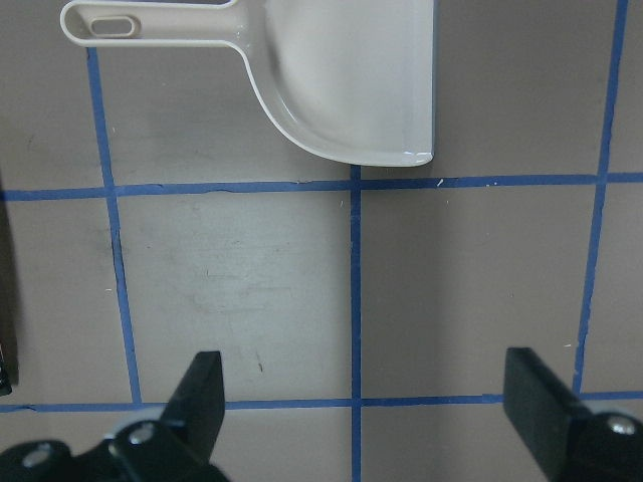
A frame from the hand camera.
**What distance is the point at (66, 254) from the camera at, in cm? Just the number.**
47.0

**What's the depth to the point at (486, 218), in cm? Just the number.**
46.3

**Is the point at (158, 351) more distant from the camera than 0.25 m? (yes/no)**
yes

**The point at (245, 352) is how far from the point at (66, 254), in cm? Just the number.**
20.5

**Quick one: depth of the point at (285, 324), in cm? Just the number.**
49.0

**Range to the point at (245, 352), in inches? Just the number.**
19.6

